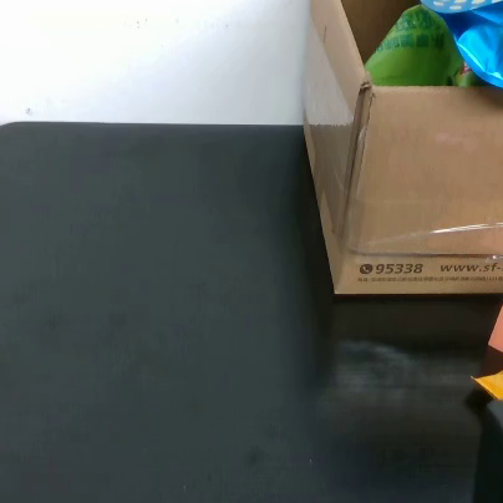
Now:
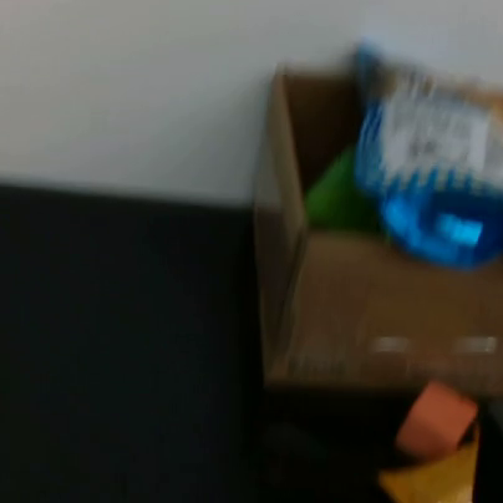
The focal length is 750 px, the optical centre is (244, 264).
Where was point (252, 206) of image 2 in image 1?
[303, 123]
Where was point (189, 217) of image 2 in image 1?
[235, 141]
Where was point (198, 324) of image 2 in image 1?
[256, 239]
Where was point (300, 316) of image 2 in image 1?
[369, 198]
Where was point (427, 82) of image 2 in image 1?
out of view
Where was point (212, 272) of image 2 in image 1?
[265, 189]
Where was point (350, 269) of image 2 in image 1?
[422, 129]
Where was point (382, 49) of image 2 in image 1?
out of view
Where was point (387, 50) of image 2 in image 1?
out of view
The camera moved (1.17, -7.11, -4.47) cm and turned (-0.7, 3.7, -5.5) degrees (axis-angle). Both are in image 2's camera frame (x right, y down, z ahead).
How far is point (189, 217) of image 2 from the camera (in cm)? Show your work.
In image 1: (235, 141)
Lens distortion: small
With the camera's turn undone = (235, 141) rotated by (0.7, -3.7, 5.5) degrees = (199, 129)
Disparity in y = 129 - 217 = -88 px
Pixels from centre = 129 - 264 = -135 px
Depth = (focal length * move down - pixels from centre * move ahead) / disparity = (750 * (-7.11) - (-135) * (-4.47)) / (-88) = (-5332.5 - 603.45) / (-88) = -5935.95 / (-88) = 67.5 cm
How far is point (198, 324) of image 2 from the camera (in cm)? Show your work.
In image 1: (256, 239)
Lens distortion: small
With the camera's turn undone = (256, 239) rotated by (0.7, -3.7, 5.5) degrees = (210, 229)
Disparity in y = 229 - 324 = -95 px
Pixels from centre = 229 - 264 = -35 px
Depth = (focal length * move down - pixels from centre * move ahead) / disparity = (750 * (-7.11) - (-35) * (-4.47)) / (-95) = (-5332.5 - 156.45) / (-95) = -5488.95 / (-95) = 57.8 cm
